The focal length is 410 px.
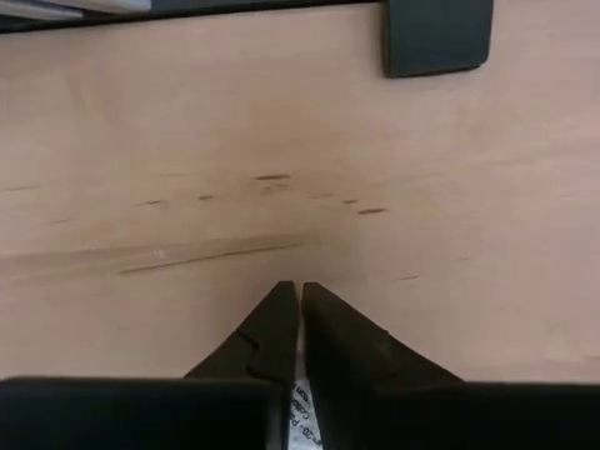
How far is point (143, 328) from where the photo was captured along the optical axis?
11.2 centimetres

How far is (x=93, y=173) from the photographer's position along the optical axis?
0.102 meters

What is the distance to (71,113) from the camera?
0.099 metres

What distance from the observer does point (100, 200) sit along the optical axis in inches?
4.09

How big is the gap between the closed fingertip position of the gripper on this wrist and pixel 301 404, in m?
0.030

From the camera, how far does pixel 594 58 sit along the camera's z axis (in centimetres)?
11.2

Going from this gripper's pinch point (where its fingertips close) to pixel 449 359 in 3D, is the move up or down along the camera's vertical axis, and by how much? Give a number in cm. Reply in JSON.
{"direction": "down", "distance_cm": 2.1}

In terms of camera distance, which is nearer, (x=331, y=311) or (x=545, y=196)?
(x=331, y=311)

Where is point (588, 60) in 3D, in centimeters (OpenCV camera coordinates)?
(7.5, -4.3, 11.2)

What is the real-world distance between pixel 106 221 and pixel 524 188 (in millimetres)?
115

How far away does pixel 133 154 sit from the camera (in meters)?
0.103

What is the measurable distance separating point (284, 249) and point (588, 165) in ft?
0.284

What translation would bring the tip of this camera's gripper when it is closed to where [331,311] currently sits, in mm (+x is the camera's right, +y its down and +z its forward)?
(5, -1, -26)

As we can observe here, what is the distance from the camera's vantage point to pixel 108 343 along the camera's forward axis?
0.366ft

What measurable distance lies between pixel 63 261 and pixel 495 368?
0.130 m

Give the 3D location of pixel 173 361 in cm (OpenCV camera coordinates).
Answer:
(-3.7, 4.0, 11.5)

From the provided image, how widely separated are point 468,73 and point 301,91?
0.044 m

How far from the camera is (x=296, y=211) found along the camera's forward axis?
111 mm

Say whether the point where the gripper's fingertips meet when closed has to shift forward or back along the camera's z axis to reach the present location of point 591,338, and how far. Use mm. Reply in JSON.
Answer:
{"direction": "forward", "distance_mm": 18}

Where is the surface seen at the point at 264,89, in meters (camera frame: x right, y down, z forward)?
(-0.009, -0.035, 0.104)

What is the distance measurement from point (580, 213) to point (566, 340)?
0.039 m

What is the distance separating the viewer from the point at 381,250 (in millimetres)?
115

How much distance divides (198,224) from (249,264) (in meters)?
0.018

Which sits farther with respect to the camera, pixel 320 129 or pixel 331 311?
pixel 320 129
